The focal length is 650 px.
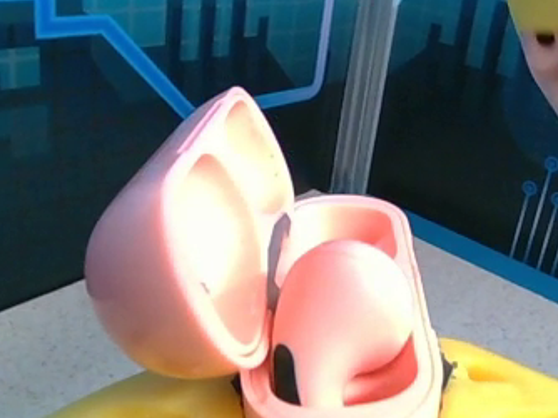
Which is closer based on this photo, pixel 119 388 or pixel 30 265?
pixel 119 388

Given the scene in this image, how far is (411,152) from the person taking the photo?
34.53 inches

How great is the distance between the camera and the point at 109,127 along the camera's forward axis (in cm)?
63.2

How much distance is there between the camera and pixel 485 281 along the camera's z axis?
743 millimetres

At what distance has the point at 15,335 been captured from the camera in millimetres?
593

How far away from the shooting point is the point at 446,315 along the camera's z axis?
676mm

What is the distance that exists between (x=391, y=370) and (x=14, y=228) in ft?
1.898

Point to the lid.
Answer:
(192,243)

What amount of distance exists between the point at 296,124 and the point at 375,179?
0.167 metres

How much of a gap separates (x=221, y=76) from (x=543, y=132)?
14.98 inches

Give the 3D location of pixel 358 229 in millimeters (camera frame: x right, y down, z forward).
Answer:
(13, 3, 109)

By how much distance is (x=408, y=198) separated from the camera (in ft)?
2.966

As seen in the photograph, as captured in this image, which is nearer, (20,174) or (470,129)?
(20,174)

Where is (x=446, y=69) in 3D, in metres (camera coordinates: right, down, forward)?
(0.214, -0.177, 0.803)

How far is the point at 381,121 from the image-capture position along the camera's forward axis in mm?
898

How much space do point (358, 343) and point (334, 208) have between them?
40mm

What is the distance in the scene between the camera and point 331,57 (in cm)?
83.4

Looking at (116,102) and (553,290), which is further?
(553,290)
